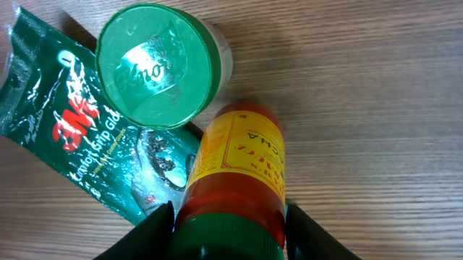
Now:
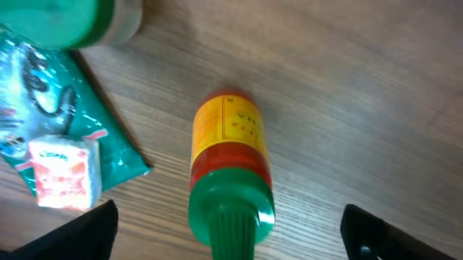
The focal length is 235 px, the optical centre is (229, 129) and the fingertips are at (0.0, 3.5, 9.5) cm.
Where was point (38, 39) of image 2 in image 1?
[168, 122]
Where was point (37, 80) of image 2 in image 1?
[162, 161]
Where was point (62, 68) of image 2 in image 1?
[178, 142]
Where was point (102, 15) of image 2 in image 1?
[215, 75]
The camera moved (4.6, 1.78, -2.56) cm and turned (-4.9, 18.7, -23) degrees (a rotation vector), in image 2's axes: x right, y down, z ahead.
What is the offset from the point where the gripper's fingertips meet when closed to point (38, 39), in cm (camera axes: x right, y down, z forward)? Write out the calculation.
In image 1: (168, 122)
Lens distortion: small
Corrected for the turn = (168, 122) rotated by (4.9, -18.7, 23) degrees = (90, 55)
Disparity in x = 90 - 38 = 52 px
Pixels from centre = 90 - 229 = -139 px
Depth = (focal length * move right - pixels from centre * move ahead) / disparity = (235 * 4.6 - (-139) * (-2.56)) / 52 = (1081 - 355.84) / 52 = 725.16 / 52 = 13.9 cm
Right of the camera = (x - centre x) * depth / focal length = (38 - 229) * 13.9 / 235 = -11.3 cm
Down from the camera = (y - centre y) * depth / focal length = (39 - 129) * 13.9 / 235 = -5.3 cm
Offset = (right, down, depth) - fingertips = (-11.3, -5.3, 13.9) - (0.0, 3.5, 9.5) = (-11.3, -8.8, 4.4) cm
Between the fingers? no
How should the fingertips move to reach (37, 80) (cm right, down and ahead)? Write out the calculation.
In image 1: (162, 161)
Lens distortion: small, but the point shifts too little to triangulate reliably
Depth by eye ≈ 21.7 cm
Right of the camera ≈ -17.9 cm
Down from the camera ≈ -4.6 cm
Offset = (right, down, depth) - fingertips = (-17.9, -4.6, 21.7) - (0.0, 3.5, 9.5) = (-17.9, -8.1, 12.2) cm
Between the fingers? no
